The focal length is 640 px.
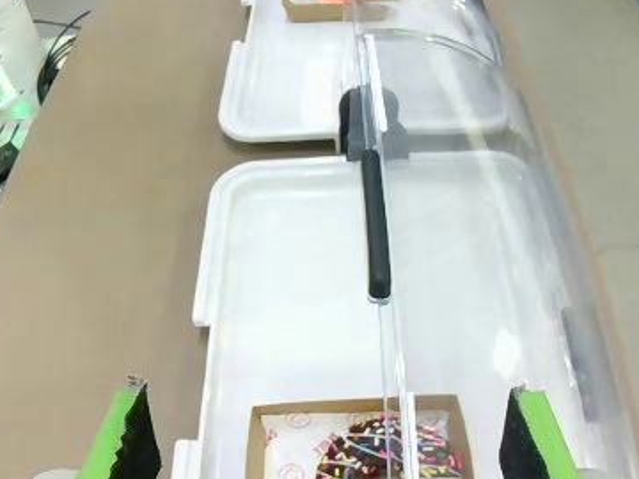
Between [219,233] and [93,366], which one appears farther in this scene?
[219,233]

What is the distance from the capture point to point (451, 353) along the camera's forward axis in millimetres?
306

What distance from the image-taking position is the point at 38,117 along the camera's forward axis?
727 mm

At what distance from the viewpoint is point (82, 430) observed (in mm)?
465

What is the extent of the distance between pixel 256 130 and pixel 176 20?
1.047 ft

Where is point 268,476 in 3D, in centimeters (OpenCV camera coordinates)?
(-3.4, 16.5, 42.6)

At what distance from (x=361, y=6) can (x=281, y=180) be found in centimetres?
18.3

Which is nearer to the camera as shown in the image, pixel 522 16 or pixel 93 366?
pixel 93 366

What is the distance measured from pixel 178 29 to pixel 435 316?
2.169 feet

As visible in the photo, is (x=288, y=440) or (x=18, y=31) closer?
(x=288, y=440)

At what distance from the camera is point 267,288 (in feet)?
1.75

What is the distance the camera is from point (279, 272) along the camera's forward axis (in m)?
0.54

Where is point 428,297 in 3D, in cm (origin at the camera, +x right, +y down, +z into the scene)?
(5.3, 2.8, 31.1)

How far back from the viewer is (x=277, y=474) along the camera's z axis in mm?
426

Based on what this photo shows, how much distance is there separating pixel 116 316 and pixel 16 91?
61.9 cm

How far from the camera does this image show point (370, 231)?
1.044 ft

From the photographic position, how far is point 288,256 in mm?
555

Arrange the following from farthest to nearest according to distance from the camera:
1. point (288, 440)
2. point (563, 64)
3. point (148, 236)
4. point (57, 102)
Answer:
1. point (563, 64)
2. point (57, 102)
3. point (148, 236)
4. point (288, 440)

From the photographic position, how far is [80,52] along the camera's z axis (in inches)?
32.20

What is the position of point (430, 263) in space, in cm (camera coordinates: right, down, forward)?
(5.6, 1.2, 31.9)

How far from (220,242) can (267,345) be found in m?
0.10

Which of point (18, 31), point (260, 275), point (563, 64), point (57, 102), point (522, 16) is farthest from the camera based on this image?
point (522, 16)

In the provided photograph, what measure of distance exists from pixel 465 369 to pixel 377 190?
10.2cm
